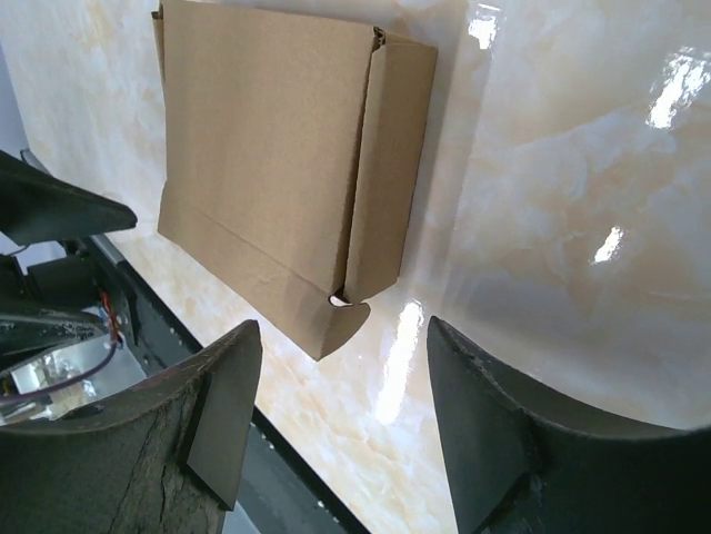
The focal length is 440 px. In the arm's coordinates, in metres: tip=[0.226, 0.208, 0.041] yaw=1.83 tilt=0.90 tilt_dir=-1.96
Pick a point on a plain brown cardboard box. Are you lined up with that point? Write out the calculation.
Plain brown cardboard box: at (297, 111)
Where the gripper would land if lowered straight down: (357, 323)
Gap right in the picture ≈ -0.023 m
Gap up in the picture ≈ 0.069 m
Picture right, in the arm's axes = (cos(yaw), sin(yaw)) = (cos(1.83), sin(1.83)) = (-0.256, 0.967)
Picture up, in the arm's axes = (-sin(yaw), cos(yaw)) = (-0.967, -0.256)
Move = gap right * picture right + gap up * picture up = -0.023 * (-0.256, 0.967) + 0.069 * (-0.967, -0.256) = (-0.061, -0.040) m
Goal = tip + move = (0.226, 0.208) + (-0.061, -0.040) = (0.165, 0.168) m
Distance to move = sqrt((-0.061)^2 + (-0.040)^2) = 0.073 m
Lined up (within 0.02 m)? 0.073 >= 0.02, so no
